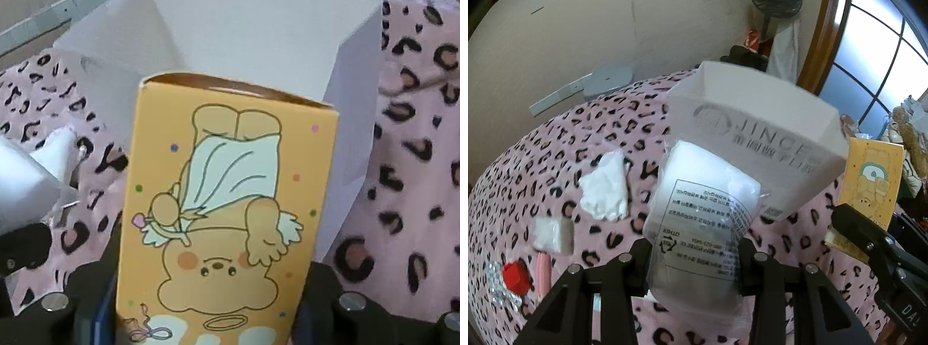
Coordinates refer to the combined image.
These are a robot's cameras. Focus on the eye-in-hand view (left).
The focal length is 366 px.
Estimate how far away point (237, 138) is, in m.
0.082
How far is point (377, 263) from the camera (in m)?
0.255
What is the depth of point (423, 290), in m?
0.223
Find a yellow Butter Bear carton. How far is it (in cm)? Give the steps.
Position in the image: (226, 223)
Endpoints: (122, 223), (313, 252)
Size in pixels = √((313 - 122)² + (252 - 223)²) = 193 px
True size ≈ 4.7 cm
Depth = focal length · true size / size in pixels = 366 · 4.7 / 193 = 8.9 cm
